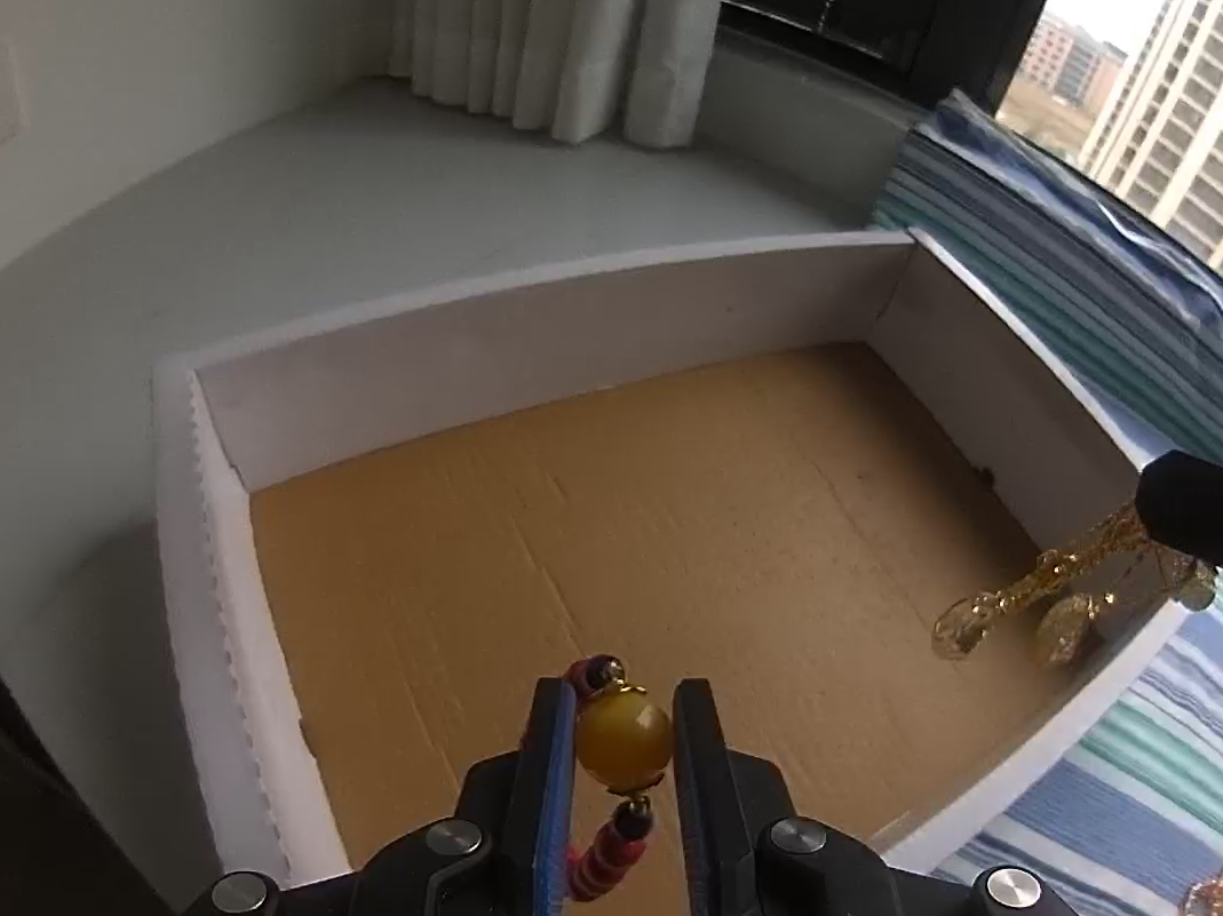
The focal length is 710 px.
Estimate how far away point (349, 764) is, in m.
0.28
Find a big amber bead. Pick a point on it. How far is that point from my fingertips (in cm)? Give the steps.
Where the fingertips would meet: pixel (614, 703), depth ≈ 13.1 cm
Big amber bead: pixel (620, 735), depth ≈ 11.0 cm
Forward = object depth - fingertip depth = 11.0 - 13.1 = -2.1 cm
Right of the fingertips ≈ 0.1 cm
Down from the fingertips ≈ 0.0 cm
Distance = sqrt(forward^2 + right^2 + down^2) = sqrt((-2.1)^2 + 0.1^2 + 0.0^2) = 2.1 cm
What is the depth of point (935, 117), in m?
0.56
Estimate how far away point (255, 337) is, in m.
0.28
